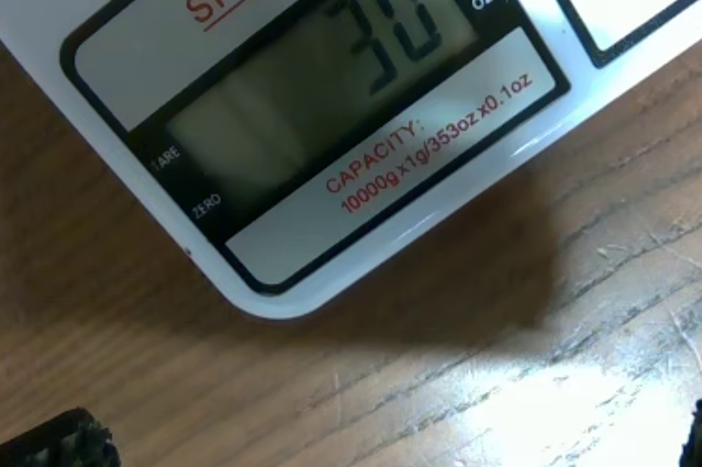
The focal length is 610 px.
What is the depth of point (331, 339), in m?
0.13
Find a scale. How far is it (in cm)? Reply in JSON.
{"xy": [312, 60], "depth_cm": 10.2}
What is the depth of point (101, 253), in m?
0.13
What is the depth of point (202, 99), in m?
0.10
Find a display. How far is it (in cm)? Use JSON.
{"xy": [262, 126], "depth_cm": 10.4}
